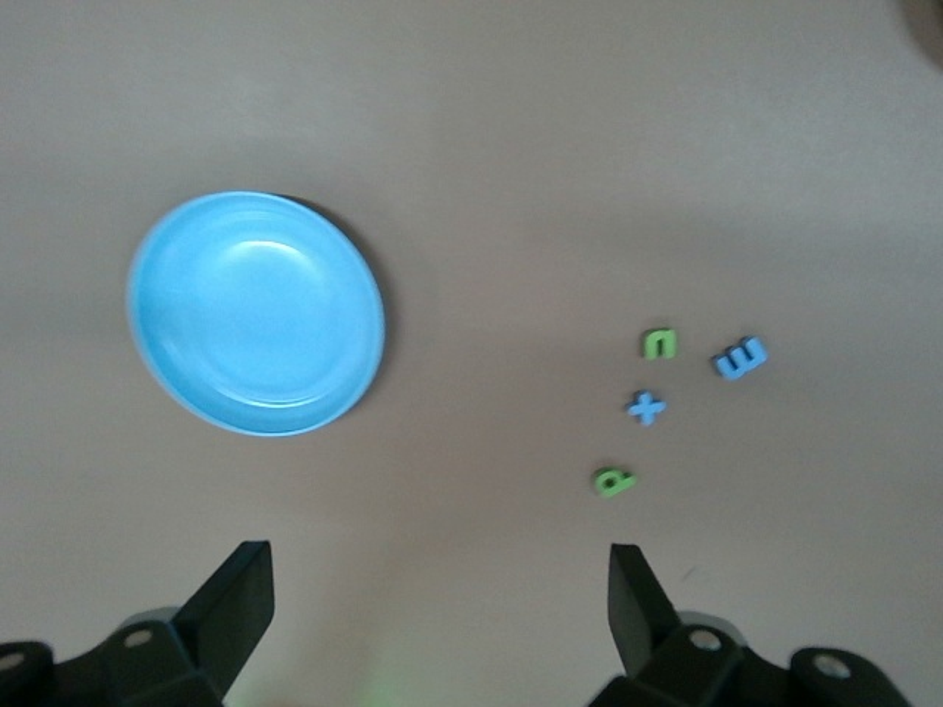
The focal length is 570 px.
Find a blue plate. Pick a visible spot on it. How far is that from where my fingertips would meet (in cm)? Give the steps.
Where the fingertips would meet: at (440, 575), depth ≈ 16.4 cm
Blue plate: at (257, 308), depth ≈ 46.5 cm
Forward = object depth - fingertip depth = 46.5 - 16.4 = 30.1 cm
Right of the fingertips ≈ -16.8 cm
Down from the fingertips ≈ -10.4 cm
Distance = √(forward² + right² + down²) = √(30.1² + (-16.8)² + (-10.4)²) = 36.0 cm
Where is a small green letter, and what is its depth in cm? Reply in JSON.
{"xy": [659, 342], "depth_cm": 47.3}
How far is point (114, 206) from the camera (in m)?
0.446
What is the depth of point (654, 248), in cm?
45.2
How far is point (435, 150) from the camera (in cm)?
43.0
